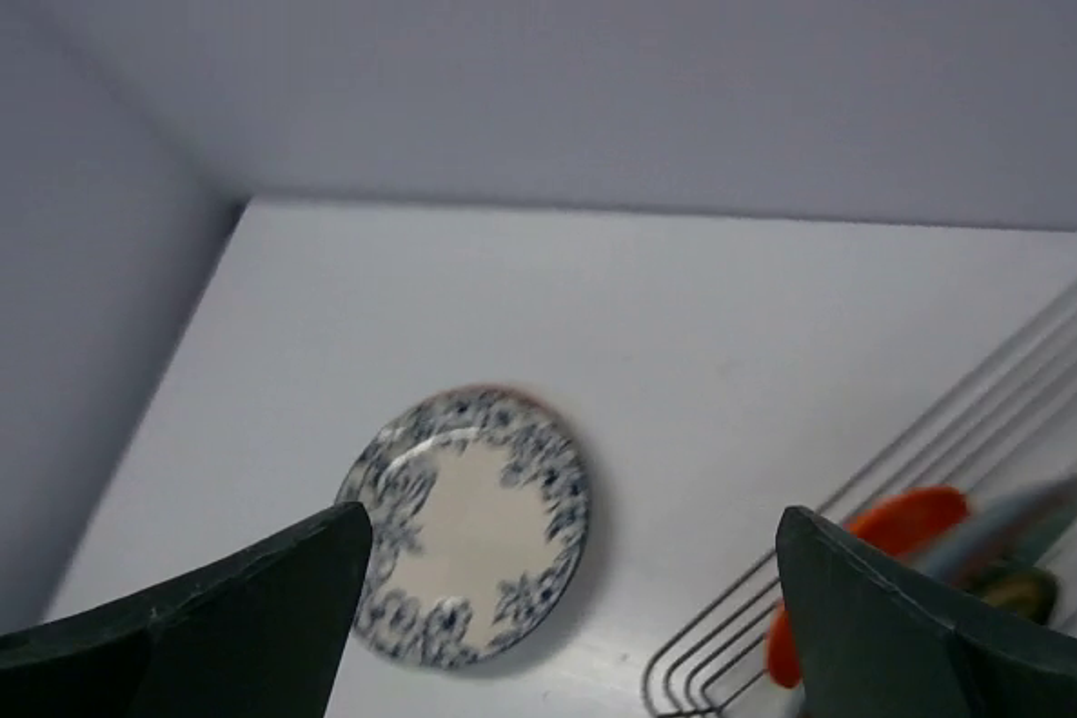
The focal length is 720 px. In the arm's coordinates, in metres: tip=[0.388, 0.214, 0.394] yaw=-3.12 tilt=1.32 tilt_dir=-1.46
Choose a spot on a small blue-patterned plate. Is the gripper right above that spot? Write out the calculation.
Small blue-patterned plate: pixel (469, 486)
Going straight down, the gripper lands at: (769, 687)
Error right in the picture ≈ -0.215 m
Error up in the picture ≈ 0.153 m
Picture right, in the arm's axes = (cos(yaw), sin(yaw)) = (cos(-3.12), sin(-3.12)) = (-1.000, -0.022)
Picture up, in the arm's axes = (-sin(yaw), cos(yaw)) = (0.022, -1.000)
Move = error right × picture right + error up × picture up = -0.215 × (-1.000, -0.022) + 0.153 × (0.022, -1.000) = (0.218, -0.148) m
New position = tip + move = (0.388, 0.214) + (0.218, -0.148) = (0.606, 0.066) m
Length of the move = √(0.218² + (-0.148)²) = 0.263 m
Lined up (within 0.02 m)? 0.263 ≥ 0.02, so no
